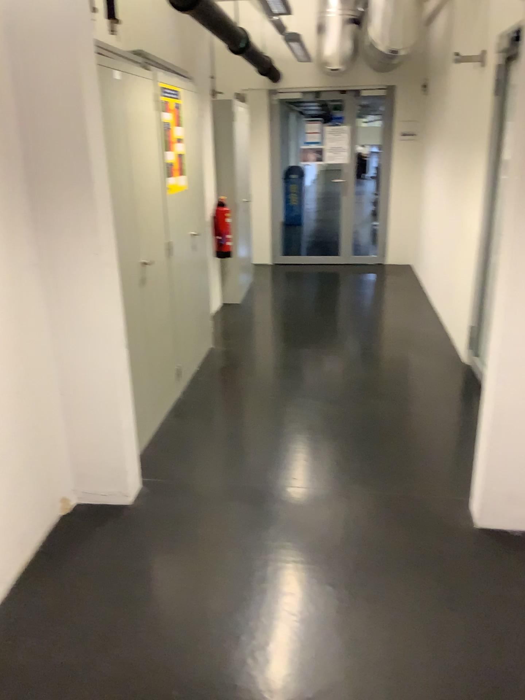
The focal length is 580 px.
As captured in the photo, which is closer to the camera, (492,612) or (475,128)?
(492,612)

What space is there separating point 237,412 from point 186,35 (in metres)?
2.80

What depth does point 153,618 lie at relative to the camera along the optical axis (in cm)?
203

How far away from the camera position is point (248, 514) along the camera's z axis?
2555mm

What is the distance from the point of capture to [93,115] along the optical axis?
214cm

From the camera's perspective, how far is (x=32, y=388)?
231 cm

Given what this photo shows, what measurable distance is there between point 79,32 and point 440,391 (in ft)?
9.25

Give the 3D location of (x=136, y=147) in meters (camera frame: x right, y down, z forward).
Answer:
(-0.62, -0.97, 2.90)

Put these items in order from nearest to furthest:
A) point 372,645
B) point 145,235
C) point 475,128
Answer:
point 372,645 → point 145,235 → point 475,128

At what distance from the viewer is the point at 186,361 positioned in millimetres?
3941

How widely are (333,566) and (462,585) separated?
0.47 m

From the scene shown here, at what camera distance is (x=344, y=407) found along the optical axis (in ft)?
11.6

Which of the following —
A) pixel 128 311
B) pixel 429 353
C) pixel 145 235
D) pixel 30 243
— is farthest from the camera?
pixel 429 353

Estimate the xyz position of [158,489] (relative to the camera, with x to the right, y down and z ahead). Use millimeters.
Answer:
(-483, 692, 2734)

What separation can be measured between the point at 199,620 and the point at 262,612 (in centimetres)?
22

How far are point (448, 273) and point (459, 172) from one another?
0.76 metres

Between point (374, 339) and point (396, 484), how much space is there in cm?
208

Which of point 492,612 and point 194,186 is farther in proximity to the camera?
point 194,186

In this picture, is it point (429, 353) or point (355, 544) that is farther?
point (429, 353)

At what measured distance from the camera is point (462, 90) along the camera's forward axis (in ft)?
14.0

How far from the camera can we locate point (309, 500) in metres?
2.64

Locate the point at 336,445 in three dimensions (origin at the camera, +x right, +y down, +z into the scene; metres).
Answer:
(0.40, 0.55, 3.09)

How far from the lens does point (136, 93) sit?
2893 mm
